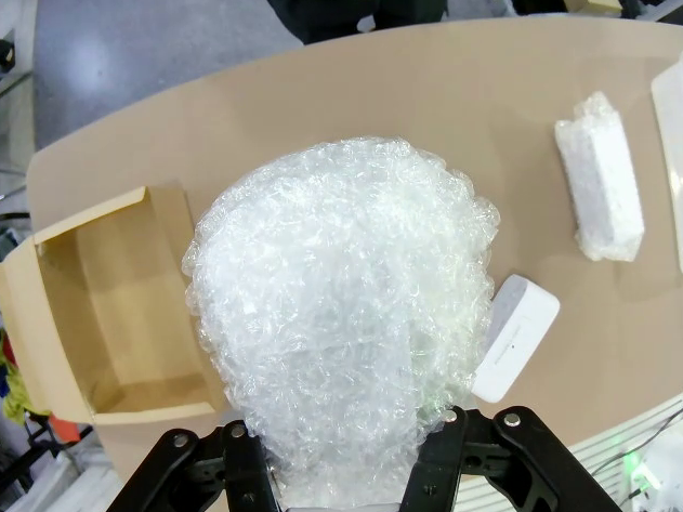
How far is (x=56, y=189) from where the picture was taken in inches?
17.57

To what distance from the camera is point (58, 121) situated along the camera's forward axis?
4.333 ft

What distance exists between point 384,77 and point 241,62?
1074 mm

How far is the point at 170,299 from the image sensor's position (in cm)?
45.4

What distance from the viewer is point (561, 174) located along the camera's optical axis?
1.386ft

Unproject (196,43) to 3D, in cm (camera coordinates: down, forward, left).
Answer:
(-80.7, 127.8, 55.1)

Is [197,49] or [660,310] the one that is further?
[197,49]

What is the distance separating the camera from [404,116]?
0.423 meters

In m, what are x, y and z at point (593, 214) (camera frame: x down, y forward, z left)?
(-0.047, 0.381, -0.285)

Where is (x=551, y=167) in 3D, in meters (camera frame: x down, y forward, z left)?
(-0.108, 0.422, -0.253)

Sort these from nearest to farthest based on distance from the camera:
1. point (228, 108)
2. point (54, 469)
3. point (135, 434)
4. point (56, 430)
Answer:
point (228, 108)
point (135, 434)
point (56, 430)
point (54, 469)

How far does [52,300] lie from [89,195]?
149 mm

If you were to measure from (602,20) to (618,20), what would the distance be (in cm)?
3.4

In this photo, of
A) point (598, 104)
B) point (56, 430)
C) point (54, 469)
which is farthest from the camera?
point (54, 469)

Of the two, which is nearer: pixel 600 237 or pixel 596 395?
pixel 600 237

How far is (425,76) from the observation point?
417 mm

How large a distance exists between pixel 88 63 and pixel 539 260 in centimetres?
178.2

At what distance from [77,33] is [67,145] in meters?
1.447

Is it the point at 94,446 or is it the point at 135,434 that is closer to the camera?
the point at 135,434

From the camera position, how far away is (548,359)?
17.65 inches

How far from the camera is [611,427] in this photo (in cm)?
45.7

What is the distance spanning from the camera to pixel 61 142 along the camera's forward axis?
17.27 inches

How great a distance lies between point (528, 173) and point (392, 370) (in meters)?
0.415
